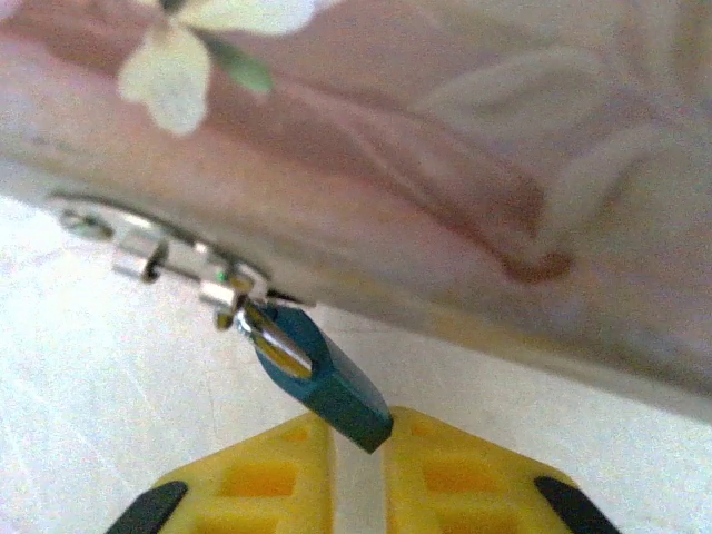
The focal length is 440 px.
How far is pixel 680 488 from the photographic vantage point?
9.8 centimetres

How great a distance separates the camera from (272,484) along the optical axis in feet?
0.226

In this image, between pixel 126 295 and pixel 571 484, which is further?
pixel 126 295

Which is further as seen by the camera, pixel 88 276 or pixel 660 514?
pixel 88 276

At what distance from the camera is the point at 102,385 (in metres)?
0.120

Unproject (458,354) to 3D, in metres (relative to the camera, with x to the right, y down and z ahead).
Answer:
(0.027, 0.021, 0.109)

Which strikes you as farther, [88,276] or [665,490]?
[88,276]

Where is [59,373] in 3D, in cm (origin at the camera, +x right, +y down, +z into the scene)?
(-8.2, 3.0, 12.3)

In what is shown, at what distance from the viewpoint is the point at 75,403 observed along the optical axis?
0.396 feet

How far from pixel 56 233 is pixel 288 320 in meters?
0.095

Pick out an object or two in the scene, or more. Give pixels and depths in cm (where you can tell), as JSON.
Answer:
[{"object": "pink illustrated tin box", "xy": [445, 167]}, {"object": "metal hasp", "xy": [167, 250]}, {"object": "padlock", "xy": [334, 384], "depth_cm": 7.3}]

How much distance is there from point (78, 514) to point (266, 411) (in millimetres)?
59

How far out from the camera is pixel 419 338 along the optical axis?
0.111 metres

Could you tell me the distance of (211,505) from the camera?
58mm

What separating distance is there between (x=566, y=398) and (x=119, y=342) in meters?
0.118

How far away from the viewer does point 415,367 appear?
110 millimetres

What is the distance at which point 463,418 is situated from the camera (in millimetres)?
107

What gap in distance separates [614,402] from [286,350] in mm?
82
